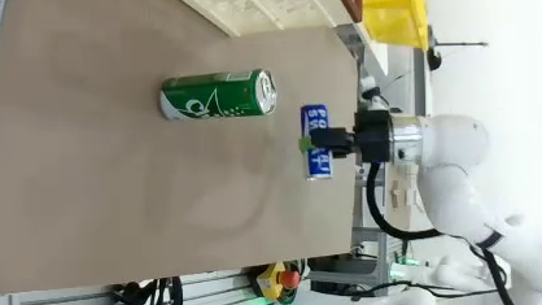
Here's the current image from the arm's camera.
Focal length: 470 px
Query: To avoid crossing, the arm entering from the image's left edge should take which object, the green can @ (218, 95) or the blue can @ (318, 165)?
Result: the green can
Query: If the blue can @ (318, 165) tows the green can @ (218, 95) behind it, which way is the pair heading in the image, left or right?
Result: right
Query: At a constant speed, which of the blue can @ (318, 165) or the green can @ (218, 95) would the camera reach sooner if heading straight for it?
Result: the green can
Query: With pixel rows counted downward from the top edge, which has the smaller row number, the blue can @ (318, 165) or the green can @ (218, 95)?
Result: the green can
